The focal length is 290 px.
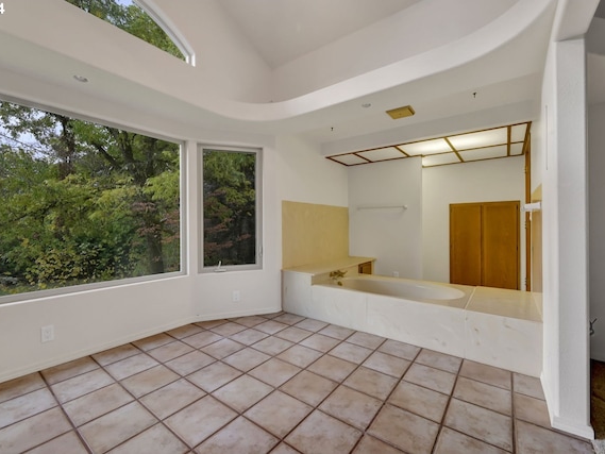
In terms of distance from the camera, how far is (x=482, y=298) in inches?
113

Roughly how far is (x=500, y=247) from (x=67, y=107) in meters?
6.18

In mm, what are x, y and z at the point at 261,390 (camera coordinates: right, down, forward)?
(-294, 1155, 2033)

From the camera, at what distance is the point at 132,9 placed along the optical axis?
268 centimetres

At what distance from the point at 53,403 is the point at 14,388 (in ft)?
1.53

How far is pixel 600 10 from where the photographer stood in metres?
1.81

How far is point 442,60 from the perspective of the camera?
219 cm

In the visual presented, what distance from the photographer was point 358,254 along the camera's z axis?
5.23 m

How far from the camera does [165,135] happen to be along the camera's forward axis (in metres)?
3.16

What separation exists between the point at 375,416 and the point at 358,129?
3.23 m

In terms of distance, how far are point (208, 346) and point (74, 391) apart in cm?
104

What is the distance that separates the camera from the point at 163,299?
10.3ft

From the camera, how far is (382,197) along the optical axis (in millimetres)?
4947

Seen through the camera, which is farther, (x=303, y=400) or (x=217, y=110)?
(x=217, y=110)

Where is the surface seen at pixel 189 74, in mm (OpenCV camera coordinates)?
(-1074, -1445, 2731)

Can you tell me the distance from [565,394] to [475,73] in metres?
2.21

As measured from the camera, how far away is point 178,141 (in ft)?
11.0

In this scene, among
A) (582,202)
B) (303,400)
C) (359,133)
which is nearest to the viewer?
(582,202)

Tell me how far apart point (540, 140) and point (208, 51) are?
3.31m

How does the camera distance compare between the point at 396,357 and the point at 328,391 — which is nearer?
the point at 328,391

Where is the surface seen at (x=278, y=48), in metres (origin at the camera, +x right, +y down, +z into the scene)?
(-0.32, -2.32, 3.76)

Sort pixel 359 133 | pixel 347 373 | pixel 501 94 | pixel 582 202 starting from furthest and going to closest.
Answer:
pixel 359 133 → pixel 501 94 → pixel 347 373 → pixel 582 202

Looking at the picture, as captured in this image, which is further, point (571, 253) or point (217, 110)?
point (217, 110)
